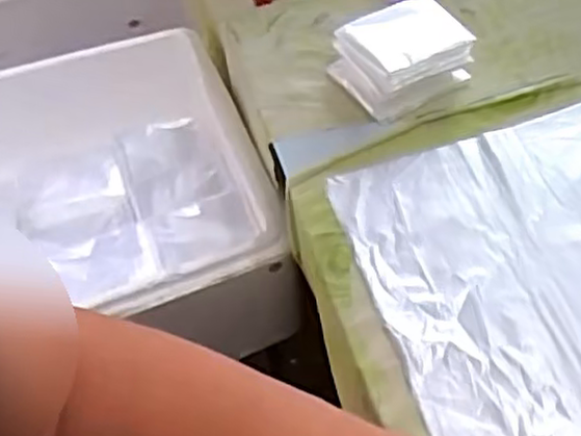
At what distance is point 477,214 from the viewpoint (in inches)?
19.90

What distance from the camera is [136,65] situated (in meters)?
0.73

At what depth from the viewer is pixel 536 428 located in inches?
16.48

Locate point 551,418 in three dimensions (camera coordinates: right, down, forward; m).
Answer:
(0.148, 0.113, 0.419)

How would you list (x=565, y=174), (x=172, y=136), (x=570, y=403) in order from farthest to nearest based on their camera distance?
(x=172, y=136) → (x=565, y=174) → (x=570, y=403)

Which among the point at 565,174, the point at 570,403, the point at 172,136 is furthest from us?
the point at 172,136

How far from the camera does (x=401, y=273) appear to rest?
1.602ft

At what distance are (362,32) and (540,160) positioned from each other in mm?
163

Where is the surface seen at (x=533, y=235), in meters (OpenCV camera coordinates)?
(0.165, 0.012, 0.494)

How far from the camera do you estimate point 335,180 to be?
1.771ft

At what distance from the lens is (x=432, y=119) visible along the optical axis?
56.2 cm

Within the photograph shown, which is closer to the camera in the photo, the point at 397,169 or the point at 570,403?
the point at 570,403

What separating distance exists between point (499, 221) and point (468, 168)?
4.7 centimetres

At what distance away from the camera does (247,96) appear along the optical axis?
2.012 feet

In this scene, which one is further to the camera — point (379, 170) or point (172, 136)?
point (172, 136)

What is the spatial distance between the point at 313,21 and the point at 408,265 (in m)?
0.28

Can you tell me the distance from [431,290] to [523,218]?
0.283 feet

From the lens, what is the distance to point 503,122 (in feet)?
1.81

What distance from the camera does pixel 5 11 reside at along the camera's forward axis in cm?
136.4

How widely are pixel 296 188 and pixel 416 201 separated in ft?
0.28

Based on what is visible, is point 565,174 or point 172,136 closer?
point 565,174

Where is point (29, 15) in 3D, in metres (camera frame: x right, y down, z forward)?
(-0.434, -0.349, 1.350)

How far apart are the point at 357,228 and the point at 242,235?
135 mm
